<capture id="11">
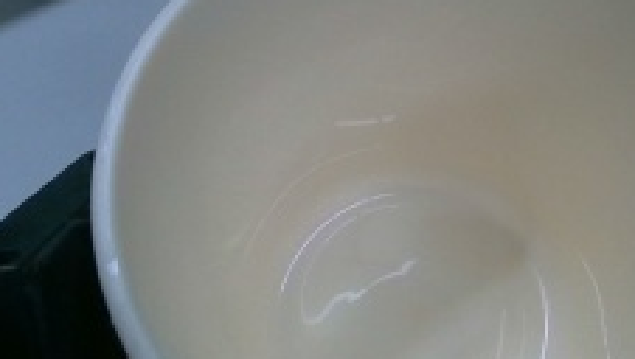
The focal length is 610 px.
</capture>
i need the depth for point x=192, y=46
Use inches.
3.3 inches.
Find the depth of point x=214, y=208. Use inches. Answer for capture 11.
3.8 inches.
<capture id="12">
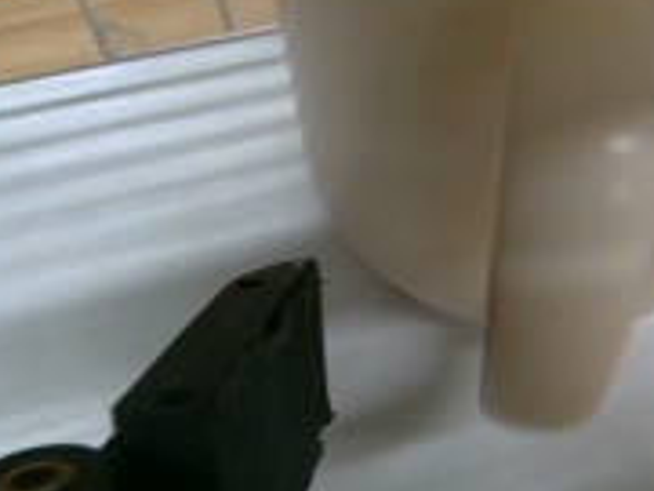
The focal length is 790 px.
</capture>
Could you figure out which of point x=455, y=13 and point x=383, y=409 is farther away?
Point x=383, y=409.
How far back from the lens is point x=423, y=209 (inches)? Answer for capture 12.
4.3 inches.
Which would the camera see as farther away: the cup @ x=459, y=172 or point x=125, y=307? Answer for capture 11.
The cup @ x=459, y=172.
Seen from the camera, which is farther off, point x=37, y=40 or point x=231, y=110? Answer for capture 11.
Point x=37, y=40.
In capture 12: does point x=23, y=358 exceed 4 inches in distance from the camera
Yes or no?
Yes.
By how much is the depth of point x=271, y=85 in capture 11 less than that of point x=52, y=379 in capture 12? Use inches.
1.5 inches.
